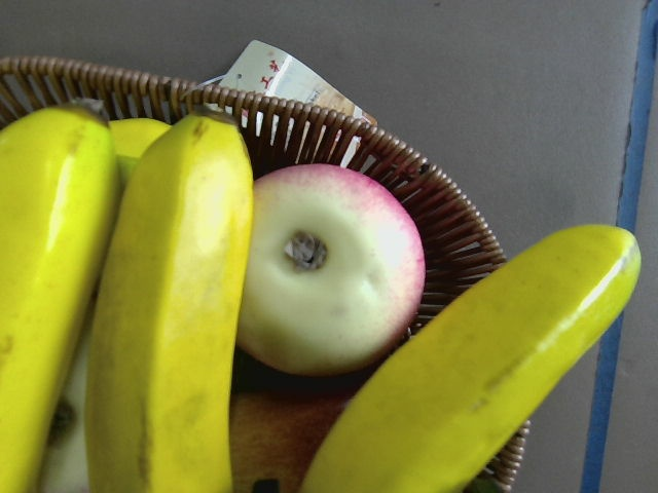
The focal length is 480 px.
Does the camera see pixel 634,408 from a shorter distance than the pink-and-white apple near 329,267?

nope

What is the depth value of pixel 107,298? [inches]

5.1 in

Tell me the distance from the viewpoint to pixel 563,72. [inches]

9.3 in

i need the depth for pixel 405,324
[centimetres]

16.4 cm

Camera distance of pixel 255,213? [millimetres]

154 mm

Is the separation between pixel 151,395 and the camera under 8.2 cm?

nope

